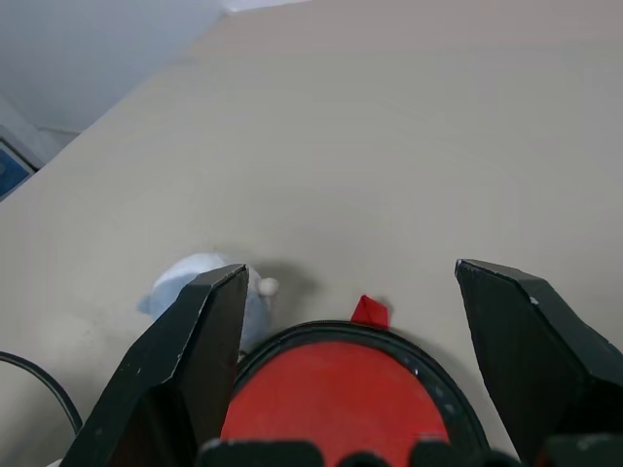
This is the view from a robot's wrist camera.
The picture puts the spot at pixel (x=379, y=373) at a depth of 0.226m.
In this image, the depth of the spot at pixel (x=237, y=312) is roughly 0.092m.
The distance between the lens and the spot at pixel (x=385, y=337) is 0.234m.
